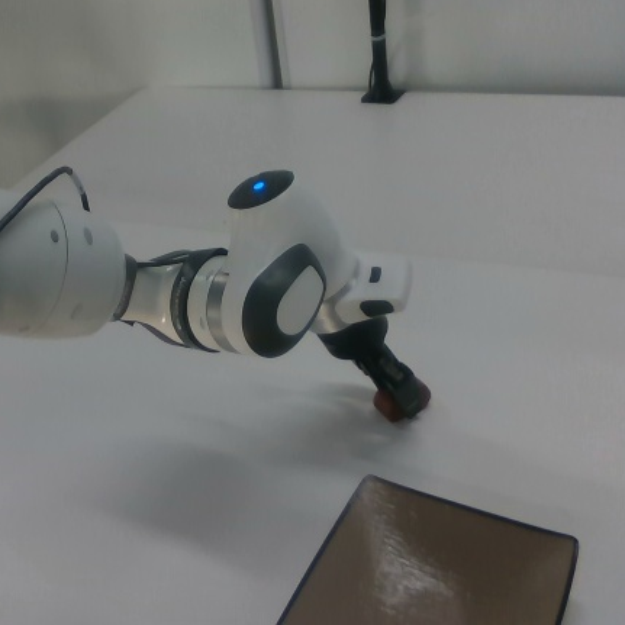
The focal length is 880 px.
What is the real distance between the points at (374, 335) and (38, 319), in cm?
42.5
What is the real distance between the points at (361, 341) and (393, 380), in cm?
5.4
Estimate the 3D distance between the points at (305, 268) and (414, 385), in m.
0.224
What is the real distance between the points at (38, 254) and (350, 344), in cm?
42.4
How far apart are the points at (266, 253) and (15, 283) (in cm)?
27.9
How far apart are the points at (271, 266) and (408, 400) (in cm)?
26.8
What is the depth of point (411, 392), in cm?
95.2
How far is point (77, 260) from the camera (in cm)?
63.4
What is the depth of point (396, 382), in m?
0.932
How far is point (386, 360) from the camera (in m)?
0.951
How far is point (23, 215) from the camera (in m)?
0.622
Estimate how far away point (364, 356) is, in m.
0.942
